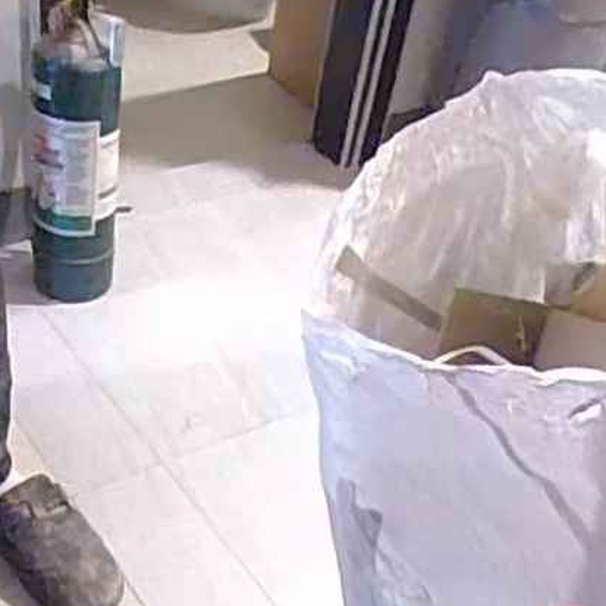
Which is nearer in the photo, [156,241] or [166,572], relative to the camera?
[166,572]

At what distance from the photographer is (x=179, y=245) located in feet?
5.598

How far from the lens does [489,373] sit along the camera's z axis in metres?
0.388

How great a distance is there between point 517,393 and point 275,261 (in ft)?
4.289

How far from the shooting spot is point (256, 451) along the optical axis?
1347 mm

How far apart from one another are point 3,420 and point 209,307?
2.024 ft

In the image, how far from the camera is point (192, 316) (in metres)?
1.561

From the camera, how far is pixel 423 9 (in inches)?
85.17

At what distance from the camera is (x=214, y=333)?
153.8 centimetres

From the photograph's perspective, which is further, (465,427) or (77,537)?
(77,537)

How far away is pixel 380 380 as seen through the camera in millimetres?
406

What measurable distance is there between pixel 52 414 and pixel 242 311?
0.400 metres

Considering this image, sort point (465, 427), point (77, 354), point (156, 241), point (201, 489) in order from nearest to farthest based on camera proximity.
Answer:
point (465, 427)
point (201, 489)
point (77, 354)
point (156, 241)

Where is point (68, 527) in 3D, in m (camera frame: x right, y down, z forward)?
(-0.284, 0.272, 1.089)

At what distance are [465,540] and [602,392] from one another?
0.113 m

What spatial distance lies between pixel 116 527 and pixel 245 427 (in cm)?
26.4

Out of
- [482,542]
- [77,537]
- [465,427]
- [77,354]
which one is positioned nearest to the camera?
[465,427]

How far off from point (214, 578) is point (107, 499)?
0.193m

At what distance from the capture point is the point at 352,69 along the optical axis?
8.402ft

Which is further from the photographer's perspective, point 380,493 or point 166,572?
point 166,572

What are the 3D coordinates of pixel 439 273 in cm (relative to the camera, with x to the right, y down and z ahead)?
(8.3, -1.7, 58.8)

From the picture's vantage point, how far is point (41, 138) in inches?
53.56

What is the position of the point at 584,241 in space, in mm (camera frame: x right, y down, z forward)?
(149, -32, 521)
